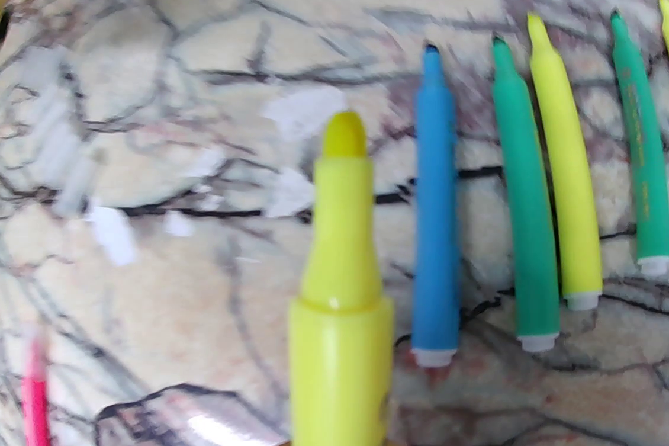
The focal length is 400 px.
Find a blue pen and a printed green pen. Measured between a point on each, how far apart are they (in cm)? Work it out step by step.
Blue pen: pixel (438, 252), depth: about 12.6 cm
Printed green pen: pixel (646, 146), depth: about 11.4 cm
Offset across the image: about 9.4 cm
Depth offset = 12.6 - 11.4 = 1.2 cm
Total distance = sqrt(offset across the image^2 + depth offset^2) = sqrt(9.4^2 + 1.2^2) = 9.5 cm
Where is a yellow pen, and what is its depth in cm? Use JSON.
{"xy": [340, 317], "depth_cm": 5.0}
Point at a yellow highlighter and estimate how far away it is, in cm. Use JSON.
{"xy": [572, 182], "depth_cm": 11.8}
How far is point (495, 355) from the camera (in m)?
0.126
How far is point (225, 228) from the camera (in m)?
0.161
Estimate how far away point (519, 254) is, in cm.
12.1
